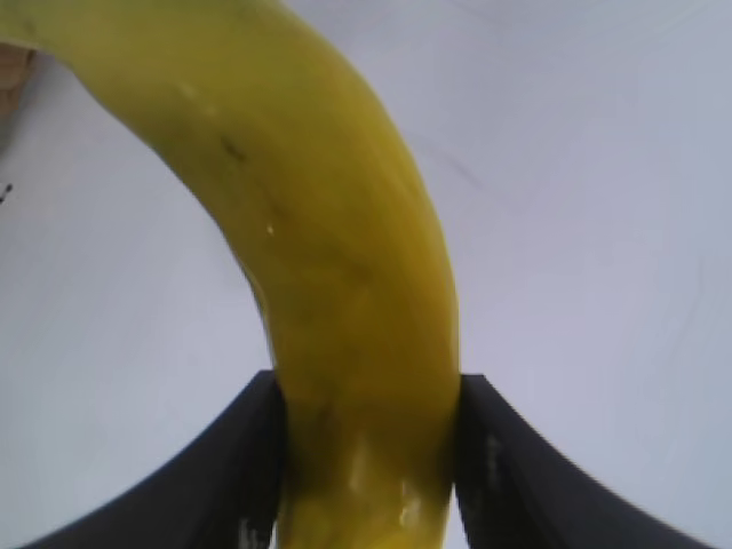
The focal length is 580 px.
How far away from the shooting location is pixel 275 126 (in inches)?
3.69

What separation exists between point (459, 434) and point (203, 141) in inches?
2.75

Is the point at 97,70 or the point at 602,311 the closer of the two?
the point at 97,70

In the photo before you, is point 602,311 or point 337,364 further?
point 602,311

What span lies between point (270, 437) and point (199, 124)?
5.3cm

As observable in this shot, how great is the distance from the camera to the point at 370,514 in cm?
10.6

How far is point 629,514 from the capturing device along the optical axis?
0.07 m

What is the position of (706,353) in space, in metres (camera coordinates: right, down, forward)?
(0.191, 0.052, 0.337)

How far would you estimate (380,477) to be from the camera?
0.10 meters

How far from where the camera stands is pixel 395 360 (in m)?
0.10

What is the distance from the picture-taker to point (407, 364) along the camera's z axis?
0.10 meters

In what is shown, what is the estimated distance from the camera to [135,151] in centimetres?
29.6

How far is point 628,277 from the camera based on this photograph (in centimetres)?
32.8

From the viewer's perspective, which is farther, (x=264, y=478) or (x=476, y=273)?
(x=476, y=273)

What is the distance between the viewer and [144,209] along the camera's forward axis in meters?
0.30

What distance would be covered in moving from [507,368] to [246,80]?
267mm

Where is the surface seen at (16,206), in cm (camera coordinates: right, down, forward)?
(-17.5, -2.8, 29.3)

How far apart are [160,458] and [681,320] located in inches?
11.62

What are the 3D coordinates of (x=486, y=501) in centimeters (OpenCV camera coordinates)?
(1.9, 3.9, 9.6)

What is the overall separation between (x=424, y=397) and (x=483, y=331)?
22.4 centimetres

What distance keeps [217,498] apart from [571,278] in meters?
0.28
